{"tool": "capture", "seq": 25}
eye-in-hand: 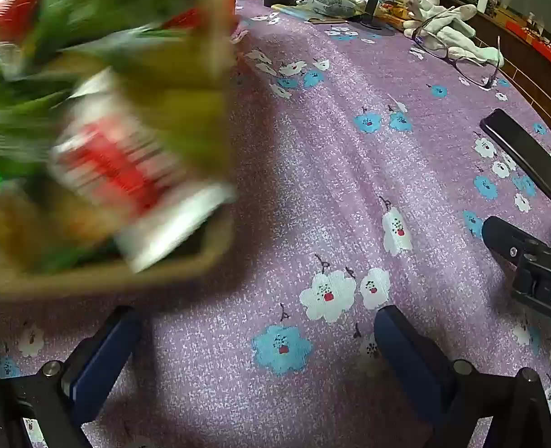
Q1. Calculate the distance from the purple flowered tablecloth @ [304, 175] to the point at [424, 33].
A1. Around 37.1 centimeters

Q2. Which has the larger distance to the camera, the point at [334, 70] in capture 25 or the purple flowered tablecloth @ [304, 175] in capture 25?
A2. The point at [334, 70] in capture 25

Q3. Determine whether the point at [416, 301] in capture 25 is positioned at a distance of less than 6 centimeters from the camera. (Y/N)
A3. N

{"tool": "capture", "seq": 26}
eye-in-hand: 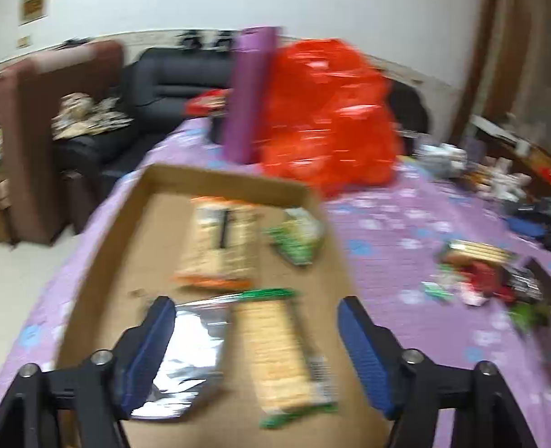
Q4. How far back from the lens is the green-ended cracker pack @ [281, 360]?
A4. Around 16.9 centimeters

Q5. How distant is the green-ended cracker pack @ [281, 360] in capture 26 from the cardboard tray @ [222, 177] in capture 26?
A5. Around 22.2 centimeters

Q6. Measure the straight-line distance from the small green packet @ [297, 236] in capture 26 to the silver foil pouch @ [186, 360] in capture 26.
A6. Around 16.4 centimeters

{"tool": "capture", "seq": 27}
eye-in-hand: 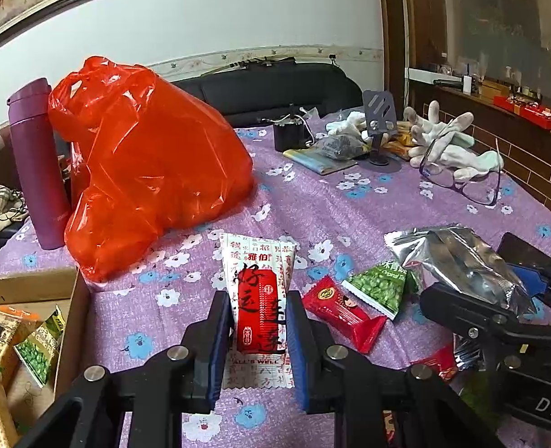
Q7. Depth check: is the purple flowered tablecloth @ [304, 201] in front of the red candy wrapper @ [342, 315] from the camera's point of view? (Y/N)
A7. N

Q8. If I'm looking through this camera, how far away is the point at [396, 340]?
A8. Around 17.9 centimeters

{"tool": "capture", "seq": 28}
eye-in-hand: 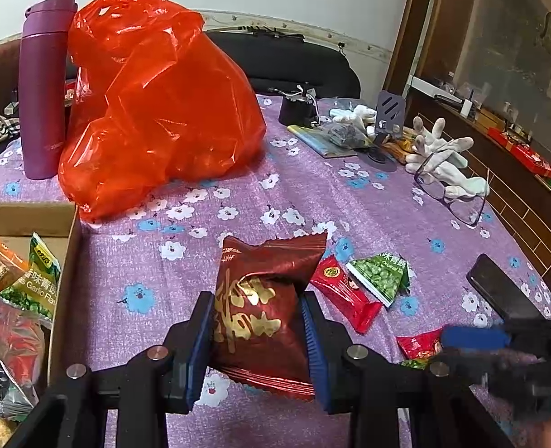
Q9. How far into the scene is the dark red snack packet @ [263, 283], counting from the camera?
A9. Around 10.2 centimeters

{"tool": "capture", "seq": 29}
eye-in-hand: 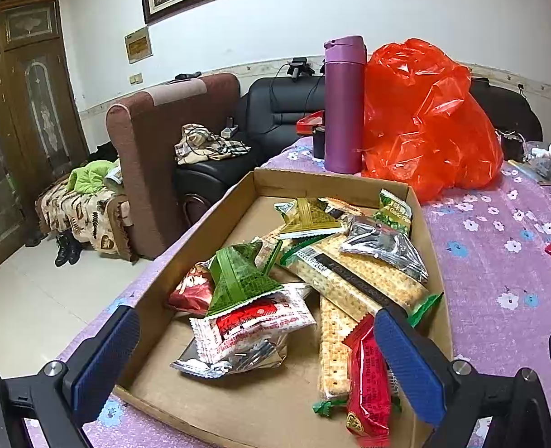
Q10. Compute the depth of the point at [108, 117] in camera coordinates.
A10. Around 104.7 centimeters

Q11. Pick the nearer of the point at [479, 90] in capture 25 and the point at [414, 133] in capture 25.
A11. The point at [414, 133] in capture 25

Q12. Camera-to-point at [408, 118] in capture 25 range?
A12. Around 19.9 centimeters

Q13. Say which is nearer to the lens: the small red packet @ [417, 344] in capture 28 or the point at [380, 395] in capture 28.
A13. The point at [380, 395] in capture 28

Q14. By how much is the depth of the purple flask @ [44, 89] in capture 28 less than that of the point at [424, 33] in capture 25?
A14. 10.6 centimeters

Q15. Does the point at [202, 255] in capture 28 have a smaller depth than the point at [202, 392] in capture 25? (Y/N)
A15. N

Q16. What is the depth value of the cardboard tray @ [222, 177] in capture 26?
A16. Around 32.2 centimeters

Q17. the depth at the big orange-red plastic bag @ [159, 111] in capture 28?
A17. Around 22.4 centimeters

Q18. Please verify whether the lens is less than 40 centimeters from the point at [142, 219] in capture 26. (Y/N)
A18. Y

